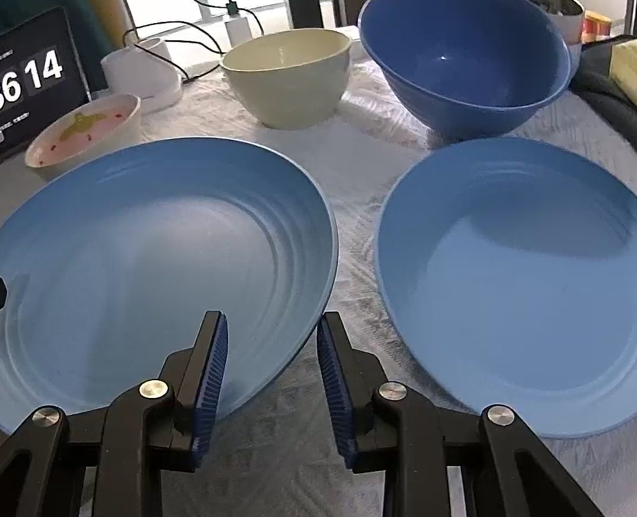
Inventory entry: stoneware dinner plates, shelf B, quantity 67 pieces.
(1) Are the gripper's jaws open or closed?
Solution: Open
(2) How far apart are the cream bowl at x=288, y=76 and the large blue plate at x=157, y=253 in real space, point to point, in cm? Roughly is fine. Reply in plain English.
Solution: They're about 16 cm apart.
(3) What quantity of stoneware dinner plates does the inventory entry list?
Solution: The entry lists 67 pieces.
(4) Are the camera and the blue bowl at x=466, y=52 more than 55 cm apart? True or false?
Solution: False
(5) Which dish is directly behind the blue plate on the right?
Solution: A deep, darker blue bowl is directly behind it.
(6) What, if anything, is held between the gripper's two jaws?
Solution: Nothing is held between the gripper's jaws.
(7) Estimate depth: the cream bowl at x=288, y=76. [cm] Roughly is fine. Reply in plain English.
Solution: 25 cm or so.
(8) Checking: how far is the blue bowl at x=466, y=52 from point x=308, y=149, in cm? Roughly is fine. Reply in plain English.
Solution: About 17 cm.
